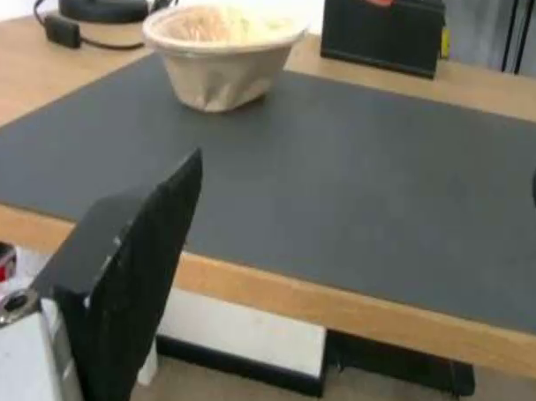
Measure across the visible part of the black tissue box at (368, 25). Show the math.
Physical size: about 19.5 cm
Edges: (324, 18), (441, 38)
Size in the image = sqrt((441 - 324)^2 + (38 - 18)^2) = 119 px
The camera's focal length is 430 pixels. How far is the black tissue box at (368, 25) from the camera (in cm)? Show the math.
Distance from the camera = focal length * physical size / size in the image = 430 * 19.5 / 119 = 70.5 cm
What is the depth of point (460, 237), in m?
0.36
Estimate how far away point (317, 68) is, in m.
0.68
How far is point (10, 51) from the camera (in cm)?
54.8
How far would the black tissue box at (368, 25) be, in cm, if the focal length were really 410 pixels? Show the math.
Distance from the camera = focal length * physical size / size in the image = 410 * 19.5 / 119 = 67.2 cm
